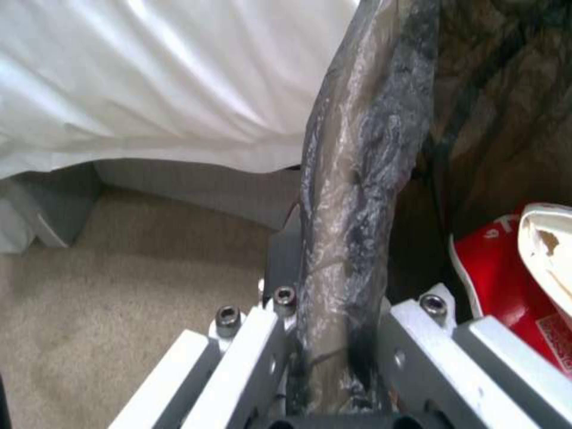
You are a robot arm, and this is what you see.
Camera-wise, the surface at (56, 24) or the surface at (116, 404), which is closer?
the surface at (56, 24)
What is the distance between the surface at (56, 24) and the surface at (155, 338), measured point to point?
42.2 centimeters
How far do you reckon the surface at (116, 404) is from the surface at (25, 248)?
37.4 centimeters
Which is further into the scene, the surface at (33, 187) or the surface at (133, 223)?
the surface at (133, 223)
